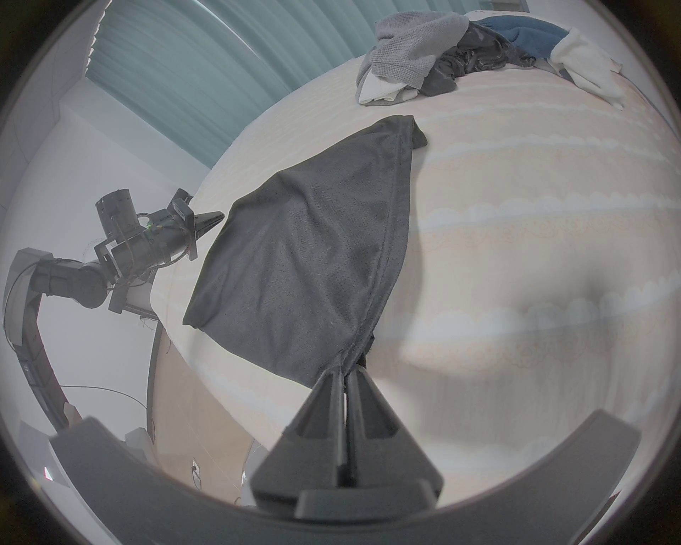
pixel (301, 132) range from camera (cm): 34.1
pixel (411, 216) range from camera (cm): 13.6
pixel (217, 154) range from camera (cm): 174.9
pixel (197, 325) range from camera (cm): 22.8
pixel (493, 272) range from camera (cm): 9.3
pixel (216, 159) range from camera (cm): 182.6
